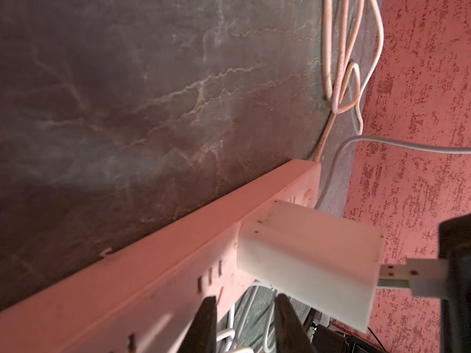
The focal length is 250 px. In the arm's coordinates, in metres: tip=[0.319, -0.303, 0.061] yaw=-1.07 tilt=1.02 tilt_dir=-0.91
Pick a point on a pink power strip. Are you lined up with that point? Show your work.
Pink power strip: at (110, 292)
Where the gripper would land if it went straight down: (210, 288)
Offset right in the picture ≈ -0.035 m
Offset up in the picture ≈ 0.021 m
Picture right, in the arm's axes = (cos(yaw), sin(yaw)) = (cos(-1.07), sin(-1.07)) = (0.480, -0.877)
Picture up, in the arm's axes = (-sin(yaw), cos(yaw)) = (0.877, 0.480)
Move = offset right · picture right + offset up · picture up = -0.035 · (0.480, -0.877) + 0.021 · (0.877, 0.480) = (0.002, 0.041) m
Goal = tip + move = (0.319, -0.303) + (0.002, 0.041) = (0.321, -0.262) m
Distance to move = √(0.002² + 0.041²) = 0.041 m
Lined up (within 0.02 m)? 0.041 ≥ 0.02, so no
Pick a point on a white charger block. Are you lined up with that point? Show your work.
White charger block: at (307, 266)
Where the gripper would land if it went straight down: (210, 288)
Offset right in the picture ≈ 0.018 m
Offset up in the picture ≈ 0.013 m
Picture right, in the arm's axes = (cos(yaw), sin(yaw)) = (cos(-1.07), sin(-1.07)) = (0.480, -0.877)
Picture up, in the arm's axes = (-sin(yaw), cos(yaw)) = (0.877, 0.480)
Move = offset right · picture right + offset up · picture up = 0.018 · (0.480, -0.877) + 0.013 · (0.877, 0.480) = (0.020, -0.010) m
Goal = tip + move = (0.319, -0.303) + (0.020, -0.010) = (0.339, -0.313) m
Distance to move = √(0.020² + (-0.010)²) = 0.022 m
Lined up (within 0.02 m)? 0.022 ≥ 0.02, so no
